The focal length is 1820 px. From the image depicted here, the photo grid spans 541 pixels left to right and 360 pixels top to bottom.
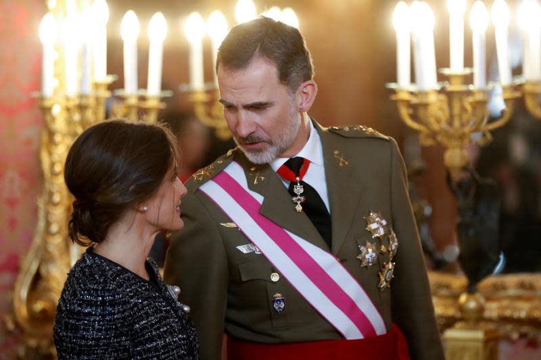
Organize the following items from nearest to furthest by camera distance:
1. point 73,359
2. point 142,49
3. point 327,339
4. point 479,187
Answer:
point 73,359 → point 327,339 → point 479,187 → point 142,49

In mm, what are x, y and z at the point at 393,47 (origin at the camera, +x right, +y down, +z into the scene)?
(454, -490, 6723)

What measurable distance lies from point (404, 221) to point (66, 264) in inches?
105

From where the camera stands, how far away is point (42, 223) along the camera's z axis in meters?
6.68

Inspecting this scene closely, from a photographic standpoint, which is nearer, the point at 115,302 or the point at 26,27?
the point at 115,302

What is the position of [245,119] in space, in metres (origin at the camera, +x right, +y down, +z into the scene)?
(-0.05, -0.13, 3.89)

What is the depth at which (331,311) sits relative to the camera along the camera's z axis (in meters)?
3.97

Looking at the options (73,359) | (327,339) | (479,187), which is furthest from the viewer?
(479,187)

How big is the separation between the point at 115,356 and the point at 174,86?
3767 millimetres

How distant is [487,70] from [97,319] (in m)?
3.30

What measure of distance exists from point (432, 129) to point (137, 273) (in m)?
2.17

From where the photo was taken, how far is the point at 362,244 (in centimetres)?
410

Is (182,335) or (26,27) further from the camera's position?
(26,27)

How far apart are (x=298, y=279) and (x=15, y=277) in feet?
9.64

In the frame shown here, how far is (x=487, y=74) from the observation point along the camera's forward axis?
247 inches

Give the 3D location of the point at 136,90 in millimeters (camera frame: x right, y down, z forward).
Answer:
(-486, -327, 6617)

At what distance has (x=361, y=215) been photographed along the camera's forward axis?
13.7ft

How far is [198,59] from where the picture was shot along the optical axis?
250 inches

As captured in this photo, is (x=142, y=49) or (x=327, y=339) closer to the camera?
(x=327, y=339)

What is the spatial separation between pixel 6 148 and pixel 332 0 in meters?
1.33

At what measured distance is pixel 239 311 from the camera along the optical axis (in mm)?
4055

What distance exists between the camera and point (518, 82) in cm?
547

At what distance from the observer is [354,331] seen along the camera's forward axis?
398 centimetres
